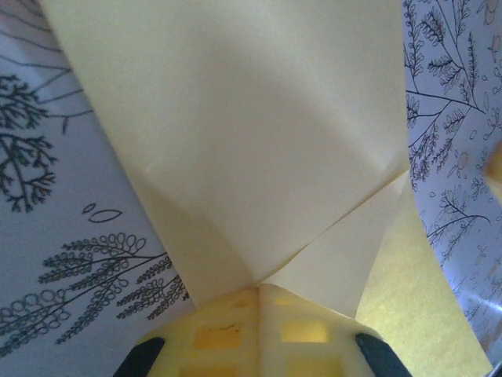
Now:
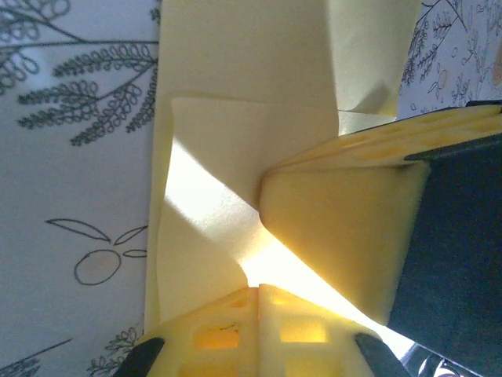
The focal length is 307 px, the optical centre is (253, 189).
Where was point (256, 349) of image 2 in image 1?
on the gripper
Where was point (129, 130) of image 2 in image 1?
[184, 299]
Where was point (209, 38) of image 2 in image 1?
[238, 221]
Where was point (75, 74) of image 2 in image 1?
[149, 277]
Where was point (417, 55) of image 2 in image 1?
[429, 155]
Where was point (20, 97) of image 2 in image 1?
[117, 302]
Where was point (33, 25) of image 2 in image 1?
[125, 260]
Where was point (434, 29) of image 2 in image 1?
[446, 127]
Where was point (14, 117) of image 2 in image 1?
[114, 314]
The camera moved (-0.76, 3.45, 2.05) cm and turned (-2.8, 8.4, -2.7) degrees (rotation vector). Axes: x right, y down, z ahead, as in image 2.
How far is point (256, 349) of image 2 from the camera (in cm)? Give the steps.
Same point in image 1: it moves with the camera, so can't triangulate
Depth ≈ 5.9 cm
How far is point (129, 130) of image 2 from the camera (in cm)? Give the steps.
Same point in image 1: (184, 299)
Lens distortion: small
Without the rotation = (184, 299) rotated by (2.8, -8.4, 2.7) degrees = (131, 282)
Parallax in y = 282 - 130 = 152 px
Pixels from centre = 282 - 189 = 93 px
Depth = (focal length · move down - pixels from centre · move ahead) / parallax = (307 · 3.45 - 93 · 2.05) / 152 = (1059.15 - 190.65) / 152 = 868.5 / 152 = 5.7 cm
